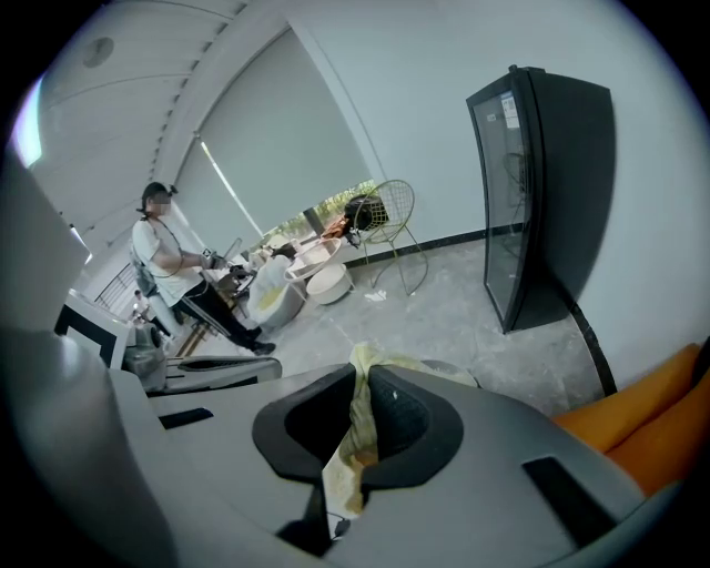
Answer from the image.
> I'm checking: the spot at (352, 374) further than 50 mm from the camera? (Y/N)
Y
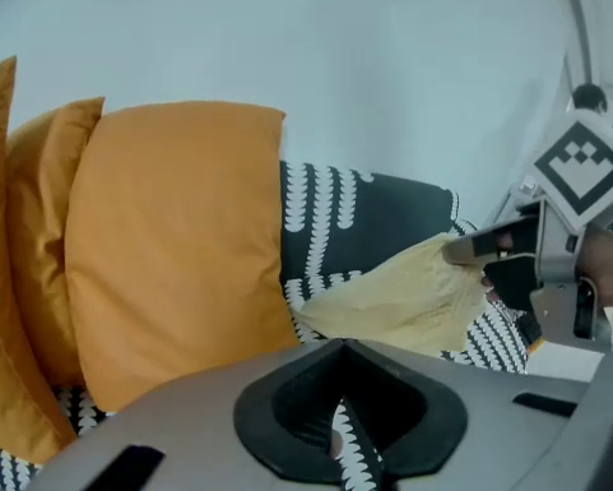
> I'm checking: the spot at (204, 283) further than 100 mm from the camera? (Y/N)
Y
